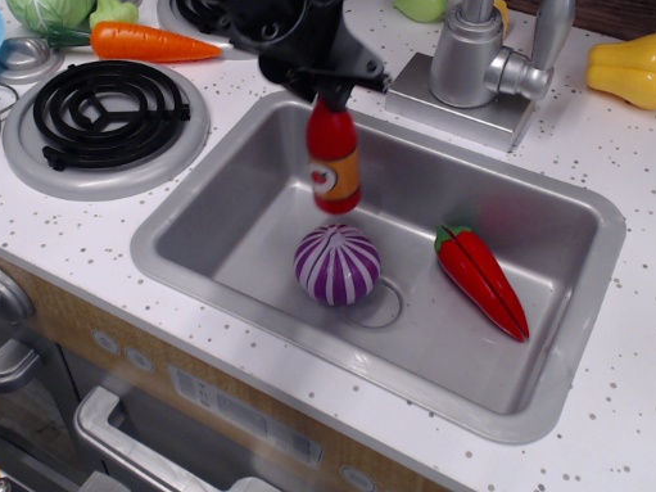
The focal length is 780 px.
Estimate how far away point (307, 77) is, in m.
0.481
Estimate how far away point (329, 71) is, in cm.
41.4
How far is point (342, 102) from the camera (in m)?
0.448
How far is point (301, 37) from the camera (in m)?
0.395
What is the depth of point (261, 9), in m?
0.363
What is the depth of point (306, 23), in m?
0.394
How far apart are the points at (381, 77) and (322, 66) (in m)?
0.033
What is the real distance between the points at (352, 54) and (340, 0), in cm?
3.3
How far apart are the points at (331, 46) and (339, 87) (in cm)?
2.6
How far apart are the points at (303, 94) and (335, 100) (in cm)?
4.4
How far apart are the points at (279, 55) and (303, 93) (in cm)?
7.0
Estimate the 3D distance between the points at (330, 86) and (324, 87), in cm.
0.4
